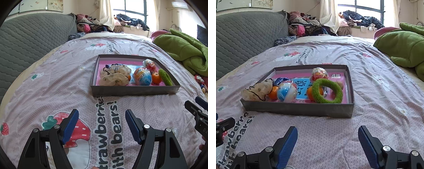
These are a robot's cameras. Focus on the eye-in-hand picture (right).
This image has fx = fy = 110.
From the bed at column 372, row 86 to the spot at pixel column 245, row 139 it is 366mm.
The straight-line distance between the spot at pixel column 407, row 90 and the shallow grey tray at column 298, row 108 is 330mm.
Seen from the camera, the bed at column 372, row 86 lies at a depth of 297mm.
